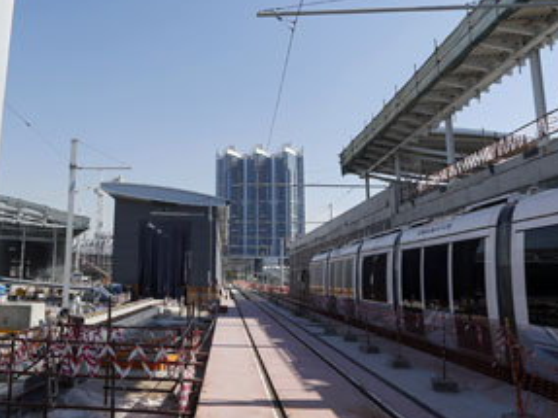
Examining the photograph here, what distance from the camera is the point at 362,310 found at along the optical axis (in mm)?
21306

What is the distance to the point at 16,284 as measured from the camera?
45.0 meters

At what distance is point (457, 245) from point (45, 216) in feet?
177

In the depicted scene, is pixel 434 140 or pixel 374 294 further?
pixel 434 140

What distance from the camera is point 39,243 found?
70.1m

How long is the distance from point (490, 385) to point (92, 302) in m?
27.5

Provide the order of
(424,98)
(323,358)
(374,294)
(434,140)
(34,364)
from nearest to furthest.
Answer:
(34,364) → (323,358) → (374,294) → (424,98) → (434,140)

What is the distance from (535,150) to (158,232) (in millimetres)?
14719

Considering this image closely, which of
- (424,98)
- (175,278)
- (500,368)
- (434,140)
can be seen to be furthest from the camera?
(434,140)

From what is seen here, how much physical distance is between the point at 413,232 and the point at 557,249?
22.5ft

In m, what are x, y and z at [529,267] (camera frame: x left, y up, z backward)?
(-4.13, -0.96, -10.25)

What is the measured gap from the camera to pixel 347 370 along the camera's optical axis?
12709mm

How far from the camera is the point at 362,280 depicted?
68.8 feet

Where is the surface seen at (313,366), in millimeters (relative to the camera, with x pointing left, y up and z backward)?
(-645, -3751, -13059)

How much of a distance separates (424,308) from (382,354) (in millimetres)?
1881

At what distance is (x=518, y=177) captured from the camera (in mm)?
20806

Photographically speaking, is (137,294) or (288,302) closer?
(137,294)

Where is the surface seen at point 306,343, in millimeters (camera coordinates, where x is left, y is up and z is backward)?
(-638, -4356, -17710)

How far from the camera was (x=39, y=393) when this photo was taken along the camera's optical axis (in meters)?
9.95

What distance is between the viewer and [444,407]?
9.50 m

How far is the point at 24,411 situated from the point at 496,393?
878 cm

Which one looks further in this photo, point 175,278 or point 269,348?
point 175,278

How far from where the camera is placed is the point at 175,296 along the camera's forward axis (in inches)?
937
